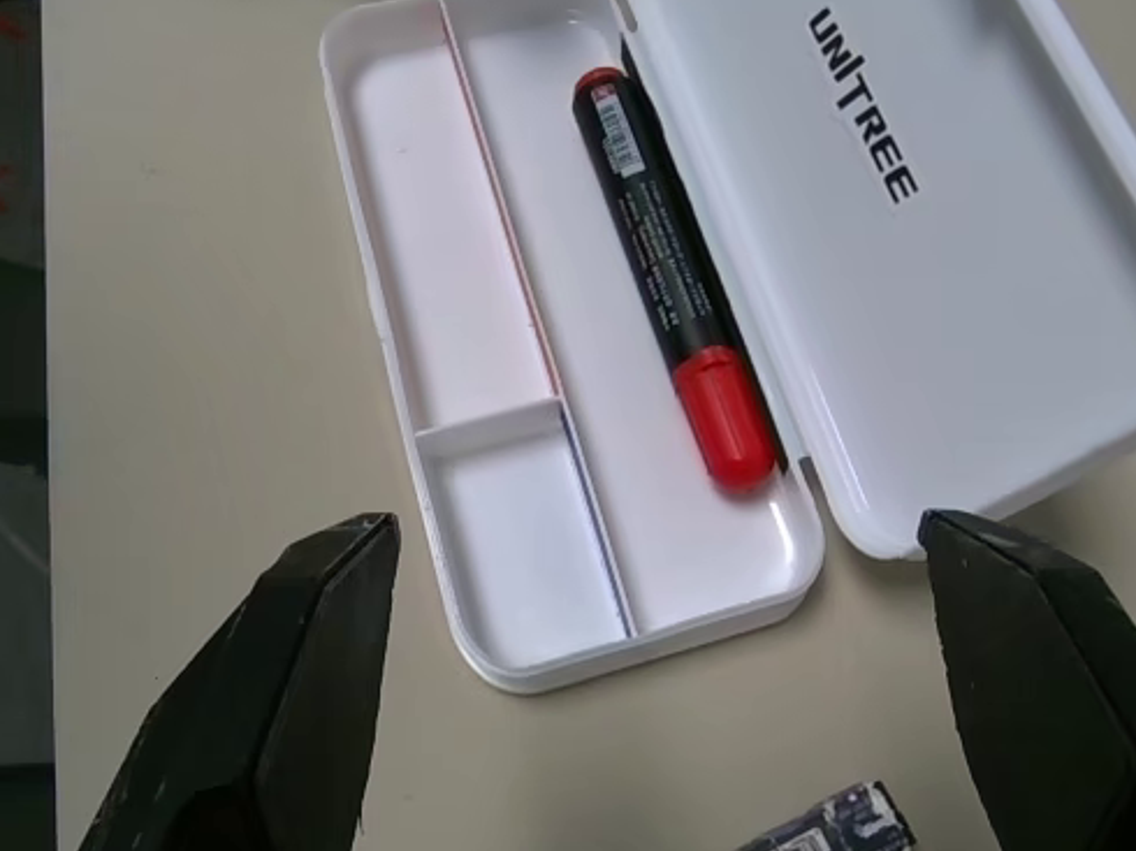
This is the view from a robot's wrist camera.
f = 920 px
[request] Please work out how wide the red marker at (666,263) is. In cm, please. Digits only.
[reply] 1.7
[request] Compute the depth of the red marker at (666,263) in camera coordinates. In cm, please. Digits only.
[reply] 22.9
